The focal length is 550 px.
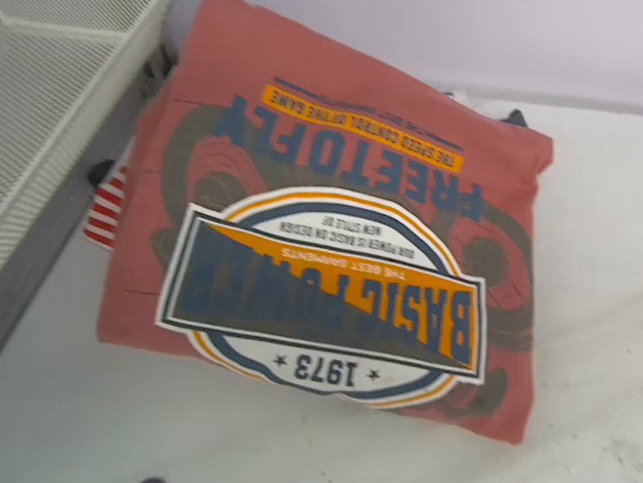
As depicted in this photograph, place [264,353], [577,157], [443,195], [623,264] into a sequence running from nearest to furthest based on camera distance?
1. [264,353]
2. [443,195]
3. [623,264]
4. [577,157]

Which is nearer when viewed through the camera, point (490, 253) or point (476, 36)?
point (490, 253)

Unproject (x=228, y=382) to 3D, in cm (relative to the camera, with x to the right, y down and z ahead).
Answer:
(-5.3, 8.2, 38.2)

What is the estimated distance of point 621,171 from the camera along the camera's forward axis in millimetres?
429

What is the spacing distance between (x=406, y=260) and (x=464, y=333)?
52mm

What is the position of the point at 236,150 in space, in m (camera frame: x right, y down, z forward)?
(-0.043, -0.048, 0.327)

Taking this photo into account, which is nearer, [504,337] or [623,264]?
[504,337]

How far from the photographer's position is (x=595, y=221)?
405 millimetres

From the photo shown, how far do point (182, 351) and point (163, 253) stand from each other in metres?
0.048

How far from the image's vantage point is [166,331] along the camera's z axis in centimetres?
31.4

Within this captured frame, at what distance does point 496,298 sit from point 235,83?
0.192 m

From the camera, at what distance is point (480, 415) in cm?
30.9

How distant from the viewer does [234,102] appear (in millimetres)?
329

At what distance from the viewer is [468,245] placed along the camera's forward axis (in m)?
0.334

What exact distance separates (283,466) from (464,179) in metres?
0.193

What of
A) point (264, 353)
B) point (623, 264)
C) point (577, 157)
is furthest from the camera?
point (577, 157)

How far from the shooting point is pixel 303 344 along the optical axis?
1.010 feet

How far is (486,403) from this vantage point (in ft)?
1.006

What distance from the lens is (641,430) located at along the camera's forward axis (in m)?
0.315

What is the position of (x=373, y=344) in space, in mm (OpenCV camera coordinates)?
(30, 52, 306)

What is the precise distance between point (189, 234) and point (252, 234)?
3.1 cm

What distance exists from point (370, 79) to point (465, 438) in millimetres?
216

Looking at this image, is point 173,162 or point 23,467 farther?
point 23,467
